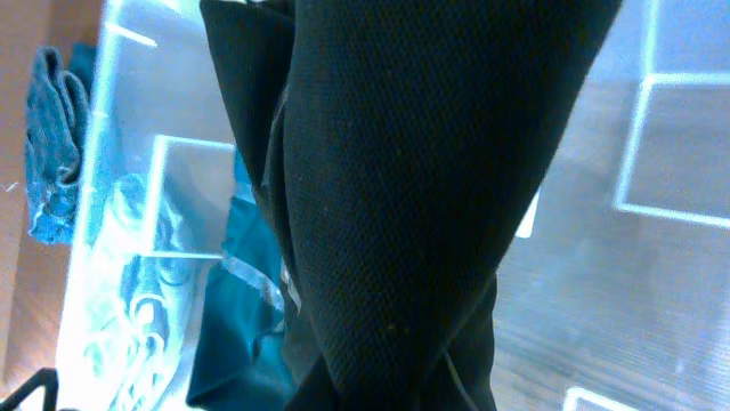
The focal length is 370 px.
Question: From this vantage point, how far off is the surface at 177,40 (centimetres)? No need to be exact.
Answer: 26 cm

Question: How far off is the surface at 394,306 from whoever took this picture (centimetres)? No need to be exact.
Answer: 6 cm

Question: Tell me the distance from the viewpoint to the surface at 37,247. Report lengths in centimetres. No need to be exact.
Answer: 63 cm

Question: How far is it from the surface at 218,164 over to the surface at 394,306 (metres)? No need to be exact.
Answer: 0.28 m

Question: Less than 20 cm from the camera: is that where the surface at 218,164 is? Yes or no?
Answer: no

